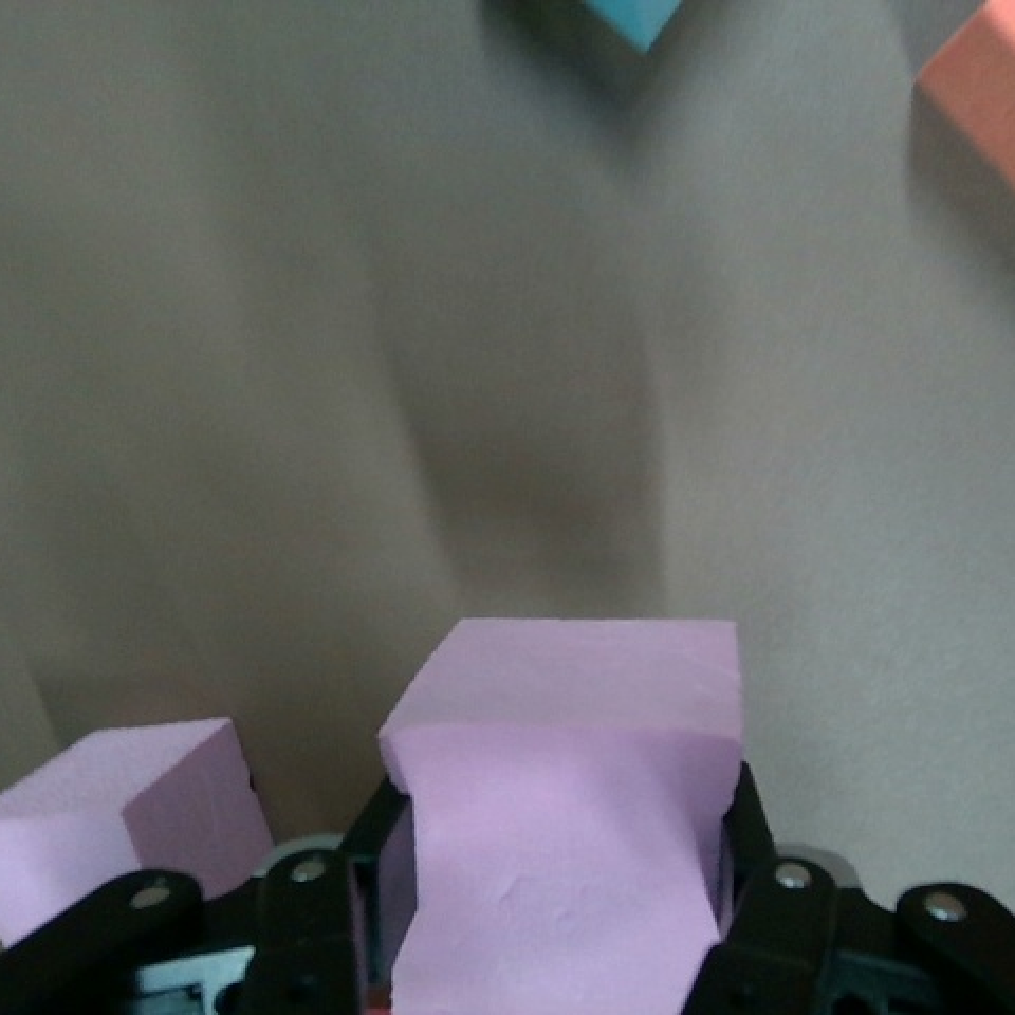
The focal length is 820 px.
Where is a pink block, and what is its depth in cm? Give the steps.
Location: (565, 817)
Edges: (415, 817), (722, 817)
Size in the image = 722 - 415 = 307 px
Real size ≈ 5.2 cm
Depth = focal length * real size / size in the image = 820 * 5.2 / 307 = 13.9 cm
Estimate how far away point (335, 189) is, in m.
0.248
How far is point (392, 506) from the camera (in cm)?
27.1
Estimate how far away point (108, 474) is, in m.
0.280
